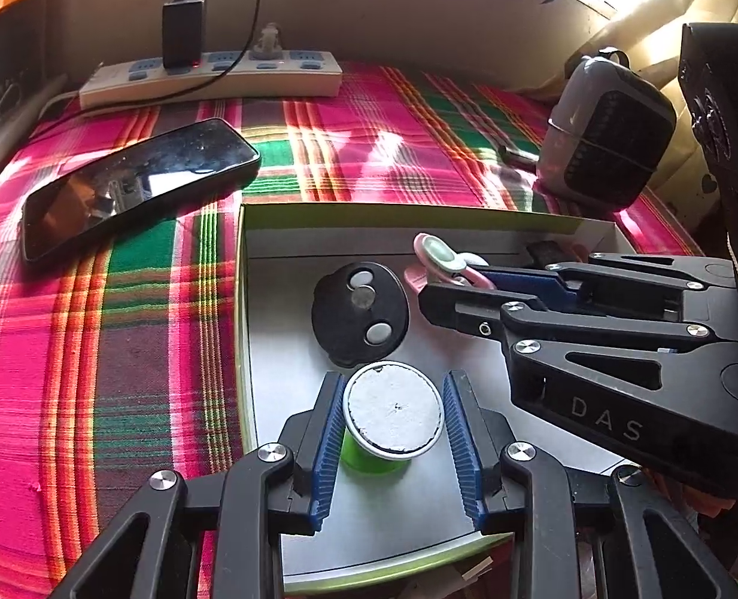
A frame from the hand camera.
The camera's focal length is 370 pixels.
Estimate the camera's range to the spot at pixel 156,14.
around 11.7 inches
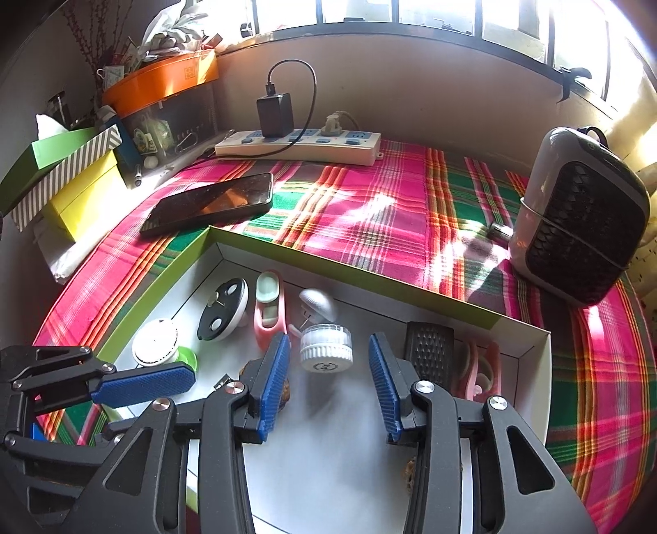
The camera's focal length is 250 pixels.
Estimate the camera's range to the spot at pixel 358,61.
around 12.5 inches
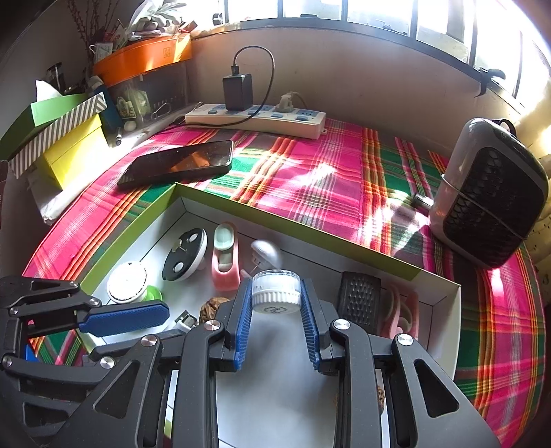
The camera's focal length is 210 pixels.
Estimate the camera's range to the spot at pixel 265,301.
around 4.0 inches
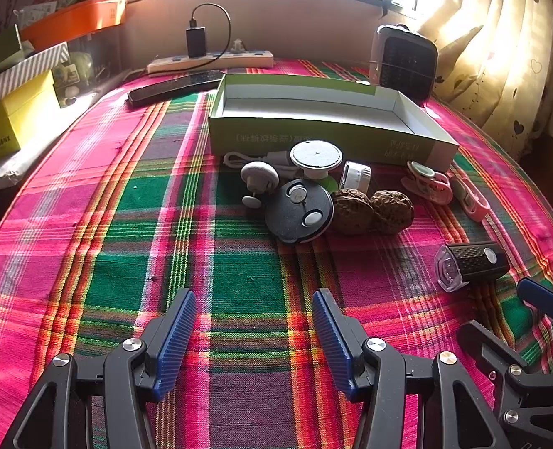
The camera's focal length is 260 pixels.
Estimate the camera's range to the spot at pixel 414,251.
around 6.1 inches
